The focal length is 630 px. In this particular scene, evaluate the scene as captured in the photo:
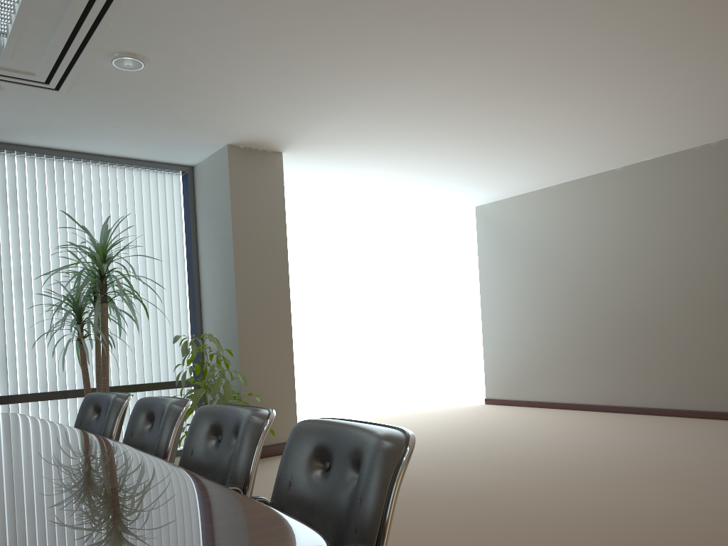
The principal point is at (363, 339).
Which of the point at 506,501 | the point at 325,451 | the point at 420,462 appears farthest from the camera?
the point at 420,462

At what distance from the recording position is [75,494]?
161 cm

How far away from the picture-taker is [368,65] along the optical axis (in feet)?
14.6

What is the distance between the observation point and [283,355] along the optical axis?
20.6 ft

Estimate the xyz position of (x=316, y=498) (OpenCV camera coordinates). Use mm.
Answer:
(-144, 479, 1887)

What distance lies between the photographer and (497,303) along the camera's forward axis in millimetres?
9377

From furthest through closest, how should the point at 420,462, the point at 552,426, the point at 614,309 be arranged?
1. the point at 614,309
2. the point at 552,426
3. the point at 420,462

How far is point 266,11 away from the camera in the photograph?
364cm

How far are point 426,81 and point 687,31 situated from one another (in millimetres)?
1788

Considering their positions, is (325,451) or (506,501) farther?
(506,501)

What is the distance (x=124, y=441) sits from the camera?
3.37 m

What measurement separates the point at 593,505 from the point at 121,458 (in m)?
2.92

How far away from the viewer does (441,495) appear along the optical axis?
4.32m

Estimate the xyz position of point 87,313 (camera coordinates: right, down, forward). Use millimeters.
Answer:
(-2680, -251, 6083)

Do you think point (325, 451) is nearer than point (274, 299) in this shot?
Yes

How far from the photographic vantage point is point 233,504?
1424 mm

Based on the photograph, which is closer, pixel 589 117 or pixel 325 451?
pixel 325 451

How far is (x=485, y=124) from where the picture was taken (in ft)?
19.2

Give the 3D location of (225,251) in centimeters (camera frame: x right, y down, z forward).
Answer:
(-136, -87, 615)

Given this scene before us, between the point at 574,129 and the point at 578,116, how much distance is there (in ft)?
1.24

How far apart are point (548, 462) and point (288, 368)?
2651 mm

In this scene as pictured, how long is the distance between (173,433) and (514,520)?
2.00 meters

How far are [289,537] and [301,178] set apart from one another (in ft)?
21.8
